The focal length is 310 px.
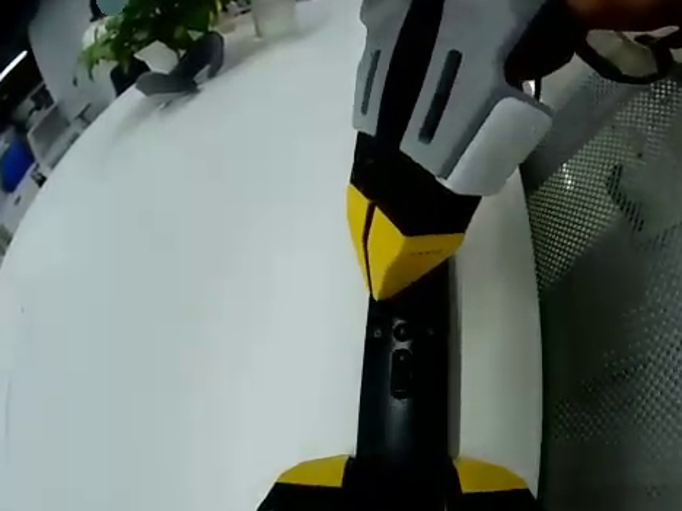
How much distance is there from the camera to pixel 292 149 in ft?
0.817

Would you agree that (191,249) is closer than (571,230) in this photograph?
No

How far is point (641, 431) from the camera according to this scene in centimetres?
7.2

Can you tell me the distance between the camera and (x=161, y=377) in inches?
6.22

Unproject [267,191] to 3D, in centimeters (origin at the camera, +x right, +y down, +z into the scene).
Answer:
(-5.6, -4.8, 22.4)

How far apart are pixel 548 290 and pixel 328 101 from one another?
0.265 metres

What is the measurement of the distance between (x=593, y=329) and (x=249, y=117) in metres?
0.356

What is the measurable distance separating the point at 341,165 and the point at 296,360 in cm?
14.3

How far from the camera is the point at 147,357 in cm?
16.8

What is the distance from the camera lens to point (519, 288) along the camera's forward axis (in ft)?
0.477

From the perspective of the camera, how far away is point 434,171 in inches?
3.06

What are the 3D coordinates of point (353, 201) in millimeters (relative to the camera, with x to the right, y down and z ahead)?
(5, -23, 130)

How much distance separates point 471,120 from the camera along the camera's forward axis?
0.206 feet

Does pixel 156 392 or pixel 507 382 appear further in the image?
pixel 156 392

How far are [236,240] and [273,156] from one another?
0.087m

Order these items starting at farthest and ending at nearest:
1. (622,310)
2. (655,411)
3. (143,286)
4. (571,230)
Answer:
1. (143,286)
2. (571,230)
3. (622,310)
4. (655,411)

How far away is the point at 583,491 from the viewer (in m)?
0.082

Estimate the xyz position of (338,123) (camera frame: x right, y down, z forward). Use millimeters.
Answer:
(-6, -119, 260)

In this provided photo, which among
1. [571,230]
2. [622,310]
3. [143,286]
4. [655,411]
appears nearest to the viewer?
[655,411]

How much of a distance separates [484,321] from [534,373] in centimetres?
3.7

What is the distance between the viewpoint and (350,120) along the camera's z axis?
0.261 m

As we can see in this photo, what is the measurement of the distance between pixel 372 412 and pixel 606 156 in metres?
0.205
